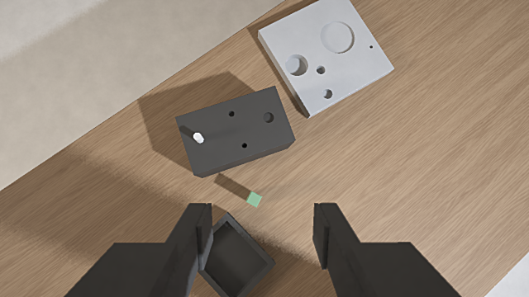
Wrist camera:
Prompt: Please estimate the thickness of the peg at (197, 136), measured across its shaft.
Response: ~0.9 cm

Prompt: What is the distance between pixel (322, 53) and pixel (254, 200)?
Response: ~24.5 cm

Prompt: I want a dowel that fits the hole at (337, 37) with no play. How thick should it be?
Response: ~5.5 cm

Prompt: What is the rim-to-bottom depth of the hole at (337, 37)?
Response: ~0.4 cm

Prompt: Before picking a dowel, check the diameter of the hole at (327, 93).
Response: ~1.6 cm

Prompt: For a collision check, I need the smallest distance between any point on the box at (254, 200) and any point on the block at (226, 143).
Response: ~4.1 cm

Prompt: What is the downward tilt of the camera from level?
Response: ~80 degrees

